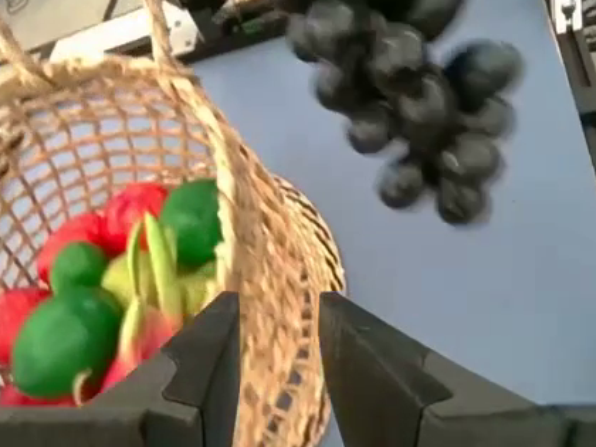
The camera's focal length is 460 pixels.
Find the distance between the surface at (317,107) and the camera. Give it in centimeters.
Approximately 50.4 cm.

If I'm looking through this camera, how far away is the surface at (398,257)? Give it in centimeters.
Roughly 38.8 cm.

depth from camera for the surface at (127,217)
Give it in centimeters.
That's 38.8 cm.

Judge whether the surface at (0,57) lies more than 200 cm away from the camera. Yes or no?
yes

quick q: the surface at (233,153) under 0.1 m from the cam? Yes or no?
no

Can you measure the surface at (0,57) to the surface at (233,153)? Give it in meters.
I get 3.544 m.

